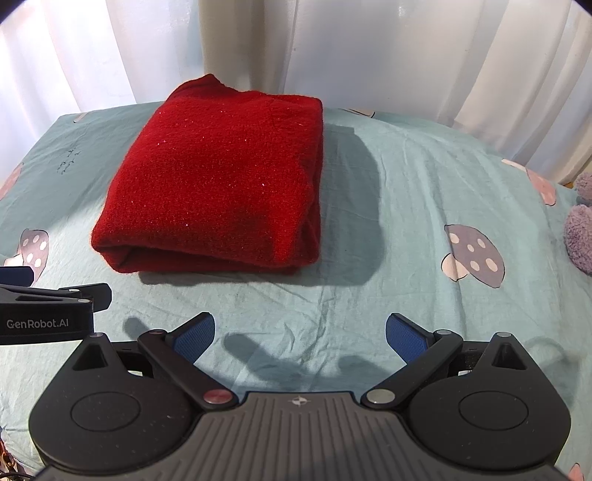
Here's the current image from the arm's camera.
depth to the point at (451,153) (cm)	35.9
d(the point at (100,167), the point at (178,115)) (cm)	22.1
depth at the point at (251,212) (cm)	20.0
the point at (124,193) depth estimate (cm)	19.1
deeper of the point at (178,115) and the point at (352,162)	point at (352,162)
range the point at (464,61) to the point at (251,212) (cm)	48.7
